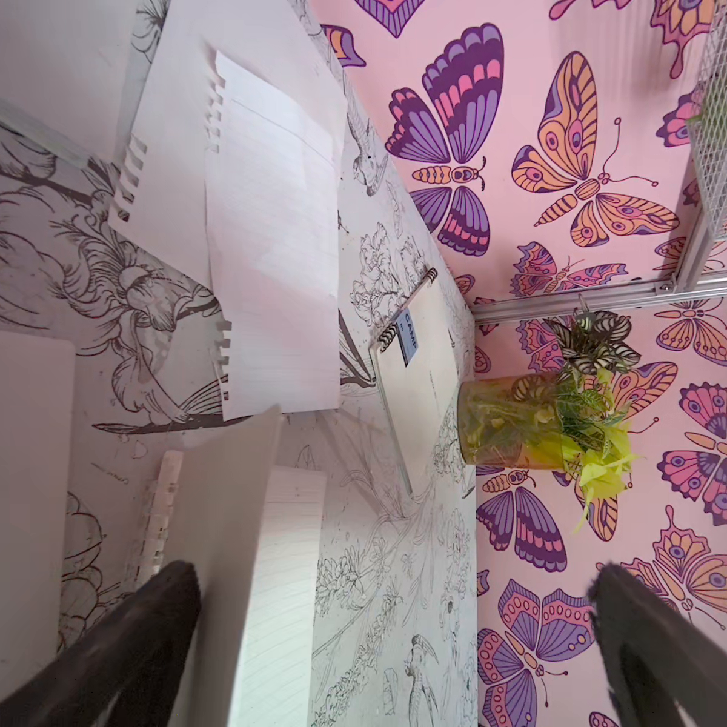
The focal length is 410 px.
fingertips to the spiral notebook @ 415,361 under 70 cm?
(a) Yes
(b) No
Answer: a
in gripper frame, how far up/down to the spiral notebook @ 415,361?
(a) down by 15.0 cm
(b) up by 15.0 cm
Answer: a
